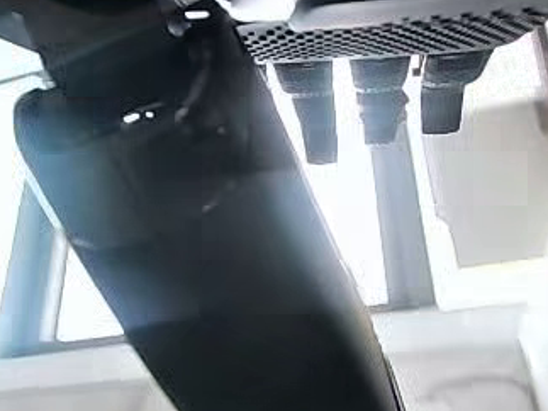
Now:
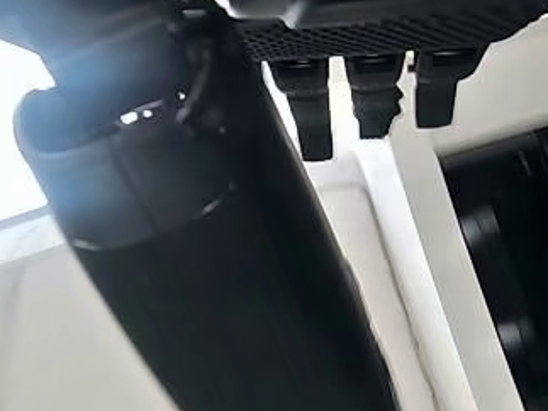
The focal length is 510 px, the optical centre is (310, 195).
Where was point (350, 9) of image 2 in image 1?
on the gripper
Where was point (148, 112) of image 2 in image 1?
moved
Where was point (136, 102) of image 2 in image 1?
moved
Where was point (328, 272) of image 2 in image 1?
on the gripper
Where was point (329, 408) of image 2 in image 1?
on the gripper
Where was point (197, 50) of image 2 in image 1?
on the gripper
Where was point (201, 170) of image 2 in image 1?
on the gripper
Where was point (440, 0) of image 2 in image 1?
on the gripper
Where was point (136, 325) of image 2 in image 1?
on the gripper
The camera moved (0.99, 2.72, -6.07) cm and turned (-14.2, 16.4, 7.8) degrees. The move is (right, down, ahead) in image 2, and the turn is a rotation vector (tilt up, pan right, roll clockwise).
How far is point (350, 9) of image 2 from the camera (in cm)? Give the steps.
In image 1: it moves with the camera, so can't triangulate
Depth ≈ 6.3 cm
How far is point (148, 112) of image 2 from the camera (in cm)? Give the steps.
In image 1: it moved, so can't triangulate
Depth ≈ 6.0 cm
